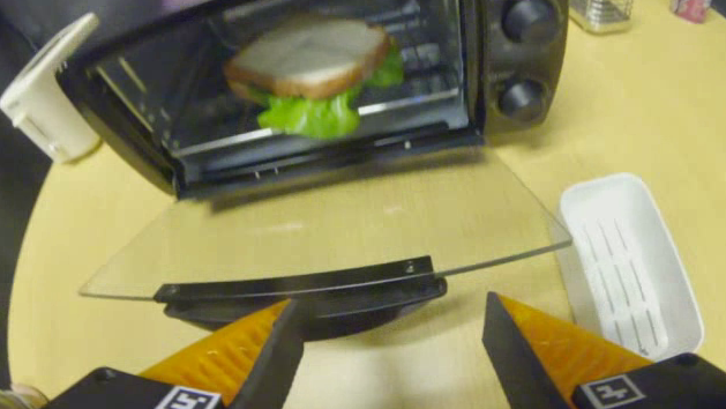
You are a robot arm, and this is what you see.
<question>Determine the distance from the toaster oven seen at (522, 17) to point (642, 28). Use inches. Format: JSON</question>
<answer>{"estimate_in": 14}</answer>
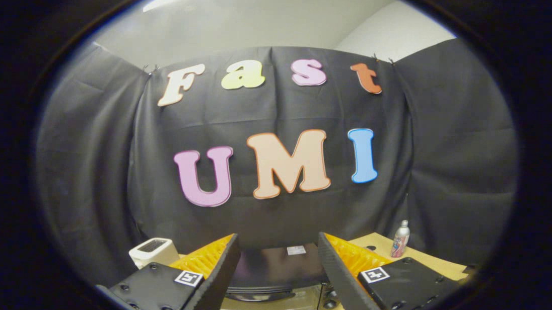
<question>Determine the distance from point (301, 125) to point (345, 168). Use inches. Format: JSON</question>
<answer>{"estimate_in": 13}</answer>
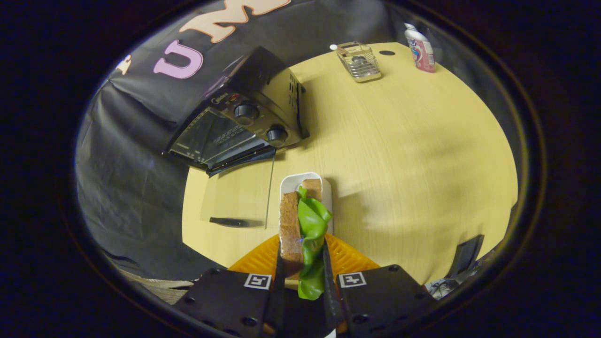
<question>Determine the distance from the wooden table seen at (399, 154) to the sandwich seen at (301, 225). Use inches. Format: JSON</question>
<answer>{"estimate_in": 8}</answer>
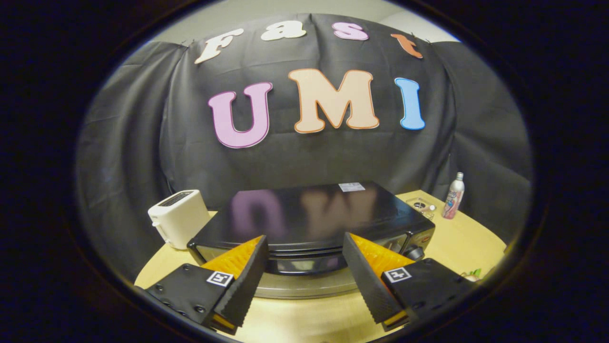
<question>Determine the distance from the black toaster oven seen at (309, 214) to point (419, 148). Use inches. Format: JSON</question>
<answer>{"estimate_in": 28}</answer>
